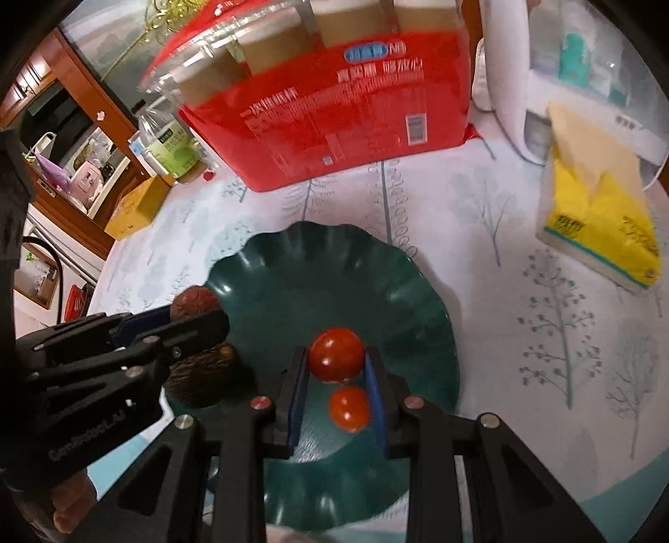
Q1. I need to know which is nearer the camera, the yellow tissue box at x=136, y=211 or the dark green wavy plate.
A1. the dark green wavy plate

Q2. The red tomato at x=338, y=351 width (cm)?
A2. approximately 2.6 cm

Q3. Say the depth of the red tomato at x=338, y=351. Give it in cm.
A3. approximately 11.1 cm

